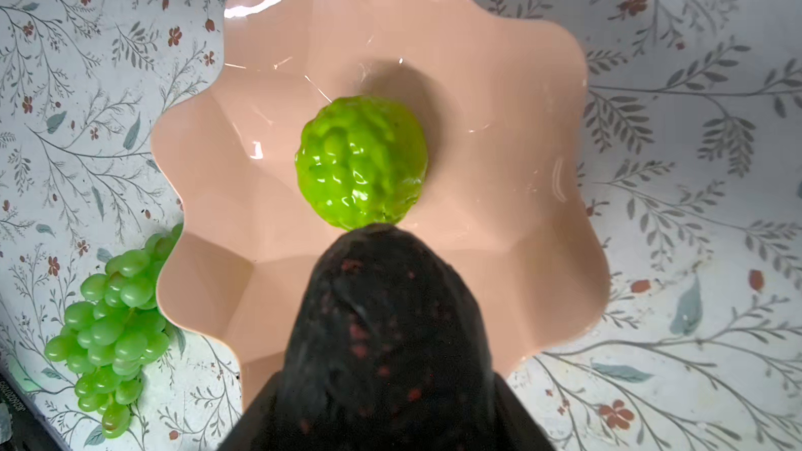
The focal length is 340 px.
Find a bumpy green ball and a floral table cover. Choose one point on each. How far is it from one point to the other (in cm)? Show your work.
Bumpy green ball: pixel (360, 157), depth ≈ 16.5 cm
Floral table cover: pixel (718, 398), depth ≈ 17.6 cm
Difference in the image plane ≈ 21.7 cm
Depth difference = 17.6 - 16.5 = 1.1 cm
Straight-line distance = √(difference in the image plane² + depth difference²) = √(21.7² + 1.1²) = 21.7 cm
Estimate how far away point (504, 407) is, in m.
0.077
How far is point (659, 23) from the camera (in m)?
0.188
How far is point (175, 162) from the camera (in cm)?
21.7
